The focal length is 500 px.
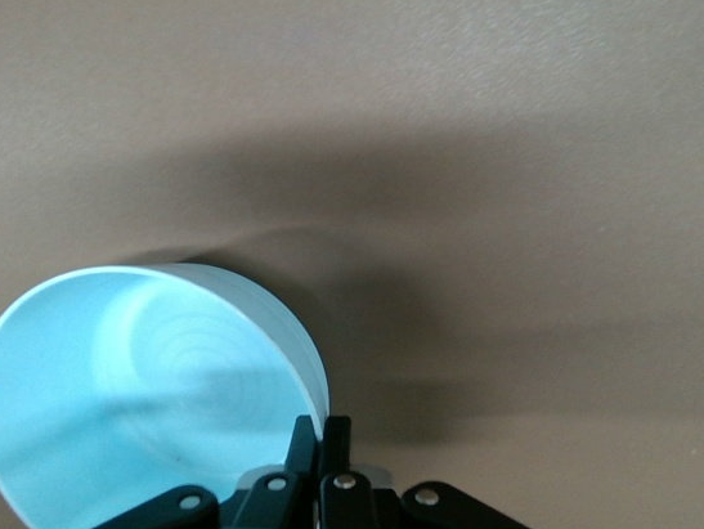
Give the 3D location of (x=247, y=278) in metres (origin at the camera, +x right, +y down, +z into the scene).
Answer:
(-0.037, 0.005, 0.178)

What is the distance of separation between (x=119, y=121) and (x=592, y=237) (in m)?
0.16

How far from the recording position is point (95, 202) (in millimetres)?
175

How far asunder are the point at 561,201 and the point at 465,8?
0.210ft

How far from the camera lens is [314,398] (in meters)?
0.15

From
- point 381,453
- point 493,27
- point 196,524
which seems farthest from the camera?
point 381,453

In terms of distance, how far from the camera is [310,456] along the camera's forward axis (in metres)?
0.14

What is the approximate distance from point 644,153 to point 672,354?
68mm

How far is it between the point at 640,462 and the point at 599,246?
0.272ft

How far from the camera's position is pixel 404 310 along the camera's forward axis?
0.567 ft

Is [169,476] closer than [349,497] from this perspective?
No

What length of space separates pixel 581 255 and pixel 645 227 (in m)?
0.02

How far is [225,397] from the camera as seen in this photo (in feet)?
0.64

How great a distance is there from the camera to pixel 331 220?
0.17 meters

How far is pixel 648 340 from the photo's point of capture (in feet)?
0.53

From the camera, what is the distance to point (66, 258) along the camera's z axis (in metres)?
0.18

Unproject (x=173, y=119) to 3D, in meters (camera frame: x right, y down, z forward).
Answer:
(-0.058, -0.047, 0.163)

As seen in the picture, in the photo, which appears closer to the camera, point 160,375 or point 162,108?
point 162,108

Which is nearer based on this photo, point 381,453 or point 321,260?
point 321,260

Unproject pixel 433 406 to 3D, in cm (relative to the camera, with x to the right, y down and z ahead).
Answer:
(3.0, 5.2, 18.2)

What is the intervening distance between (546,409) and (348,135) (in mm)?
117

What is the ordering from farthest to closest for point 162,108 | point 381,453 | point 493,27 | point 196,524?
point 381,453, point 162,108, point 493,27, point 196,524

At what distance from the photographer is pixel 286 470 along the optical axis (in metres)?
0.13
